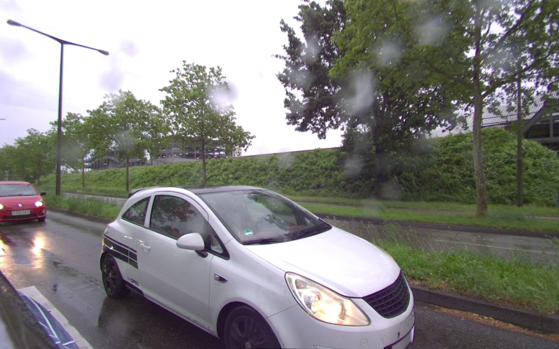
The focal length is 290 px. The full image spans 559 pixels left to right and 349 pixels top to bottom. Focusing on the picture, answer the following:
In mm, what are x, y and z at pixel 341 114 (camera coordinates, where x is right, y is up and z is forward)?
(4549, 3969, 20057)

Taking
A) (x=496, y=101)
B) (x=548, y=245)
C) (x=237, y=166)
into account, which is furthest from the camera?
(x=237, y=166)

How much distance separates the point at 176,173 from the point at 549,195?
51.4 meters

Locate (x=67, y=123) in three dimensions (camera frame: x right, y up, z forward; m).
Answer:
(-29.36, 6.95, 41.16)

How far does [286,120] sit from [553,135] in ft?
72.3

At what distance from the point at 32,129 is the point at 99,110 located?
42.2 m

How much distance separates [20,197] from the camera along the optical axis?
1071 centimetres

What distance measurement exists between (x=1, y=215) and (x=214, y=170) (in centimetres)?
3815

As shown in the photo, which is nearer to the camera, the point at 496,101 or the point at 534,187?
the point at 496,101

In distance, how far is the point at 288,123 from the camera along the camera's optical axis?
82.0 feet

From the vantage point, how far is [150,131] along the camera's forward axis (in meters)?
34.0

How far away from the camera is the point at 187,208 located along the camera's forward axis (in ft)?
14.5

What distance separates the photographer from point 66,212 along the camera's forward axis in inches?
514

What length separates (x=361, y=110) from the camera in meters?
19.2

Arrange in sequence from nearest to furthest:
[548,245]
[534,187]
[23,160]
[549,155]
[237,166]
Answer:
[548,245]
[534,187]
[549,155]
[237,166]
[23,160]

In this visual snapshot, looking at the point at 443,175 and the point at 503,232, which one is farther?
the point at 443,175

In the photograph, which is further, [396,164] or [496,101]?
[396,164]

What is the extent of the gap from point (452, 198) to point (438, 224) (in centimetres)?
1243

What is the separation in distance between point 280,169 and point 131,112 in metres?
18.1

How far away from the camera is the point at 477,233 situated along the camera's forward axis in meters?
9.69

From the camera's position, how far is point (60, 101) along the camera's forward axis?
1792 centimetres

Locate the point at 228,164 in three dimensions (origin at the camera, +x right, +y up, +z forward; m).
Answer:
(-7.41, 1.43, 46.28)

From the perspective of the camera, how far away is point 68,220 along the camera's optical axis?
12912 millimetres
